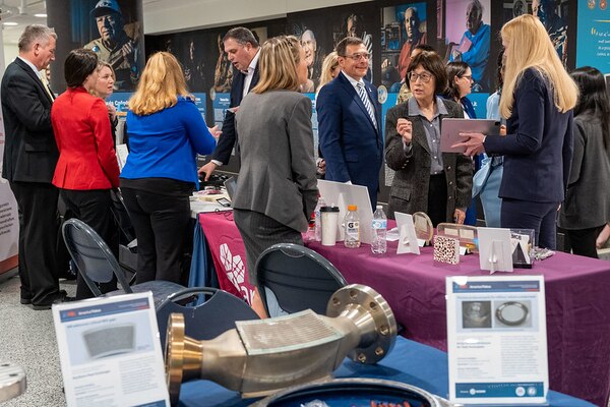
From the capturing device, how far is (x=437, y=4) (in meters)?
7.23

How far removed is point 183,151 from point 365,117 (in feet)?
3.27

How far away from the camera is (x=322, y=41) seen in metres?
8.75

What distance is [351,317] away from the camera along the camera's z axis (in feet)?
4.38

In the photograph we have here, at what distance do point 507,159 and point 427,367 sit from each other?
1.85 meters

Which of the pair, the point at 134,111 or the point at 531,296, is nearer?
the point at 531,296

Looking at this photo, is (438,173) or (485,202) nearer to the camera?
(438,173)

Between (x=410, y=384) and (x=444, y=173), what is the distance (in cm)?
235

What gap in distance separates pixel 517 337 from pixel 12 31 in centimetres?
1973

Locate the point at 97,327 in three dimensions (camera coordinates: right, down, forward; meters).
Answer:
(-0.31, 0.19, 1.13)

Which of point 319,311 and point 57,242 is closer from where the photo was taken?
point 319,311

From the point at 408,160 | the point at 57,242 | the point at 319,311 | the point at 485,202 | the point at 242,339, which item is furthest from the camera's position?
the point at 57,242

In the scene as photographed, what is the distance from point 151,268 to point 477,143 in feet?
5.76

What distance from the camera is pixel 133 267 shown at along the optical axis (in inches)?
173

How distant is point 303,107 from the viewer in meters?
2.82

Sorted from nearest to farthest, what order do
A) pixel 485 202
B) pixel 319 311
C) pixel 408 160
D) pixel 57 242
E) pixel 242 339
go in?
pixel 242 339 → pixel 319 311 → pixel 408 160 → pixel 485 202 → pixel 57 242

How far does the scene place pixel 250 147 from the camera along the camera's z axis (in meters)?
2.92

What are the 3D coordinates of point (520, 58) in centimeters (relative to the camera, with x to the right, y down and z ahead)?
(86, -58, 300)

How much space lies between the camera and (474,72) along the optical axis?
6945mm

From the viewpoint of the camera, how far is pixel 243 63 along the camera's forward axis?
435 centimetres

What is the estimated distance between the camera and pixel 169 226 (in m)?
3.74

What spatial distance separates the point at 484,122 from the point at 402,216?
0.86m

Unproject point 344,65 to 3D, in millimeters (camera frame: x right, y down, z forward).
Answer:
(217, -764, 4152)
